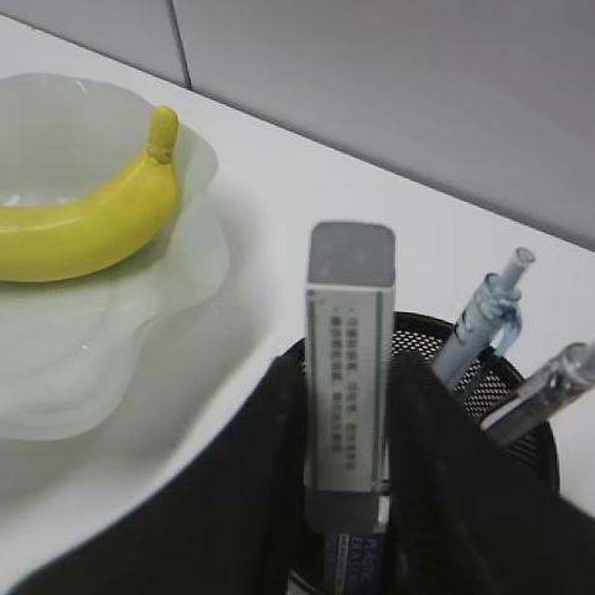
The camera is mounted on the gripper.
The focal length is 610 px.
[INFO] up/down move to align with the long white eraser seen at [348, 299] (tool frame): up by 25 millimeters
